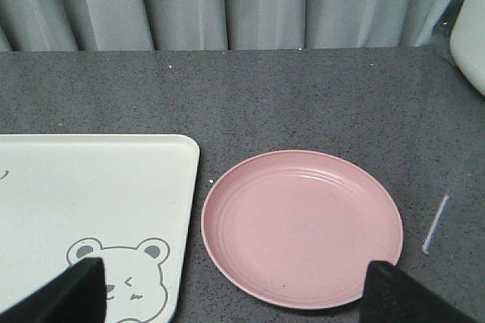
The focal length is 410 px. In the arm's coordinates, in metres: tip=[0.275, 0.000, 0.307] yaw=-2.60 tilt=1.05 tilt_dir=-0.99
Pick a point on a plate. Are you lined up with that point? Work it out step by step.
Plate: pixel (296, 222)
Where the gripper would land if lowered straight down: below the picture
Offset right in the picture ≈ 0.054 m
Offset up in the picture ≈ 0.199 m
Picture right, in the arm's axes = (cos(yaw), sin(yaw)) = (cos(-2.60), sin(-2.60)) = (-0.857, -0.516)
Picture up, in the arm's axes = (-sin(yaw), cos(yaw)) = (0.516, -0.857)
Move = offset right × picture right + offset up × picture up = 0.054 × (-0.857, -0.516) + 0.199 × (0.516, -0.857) = (0.056, -0.198) m
New position = tip + move = (0.275, 0.000) + (0.056, -0.198) = (0.331, -0.198) m
Distance to move = √(0.056² + (-0.198)²) = 0.206 m
Lined up (within 0.02 m)? 0.206 ≥ 0.02, so no
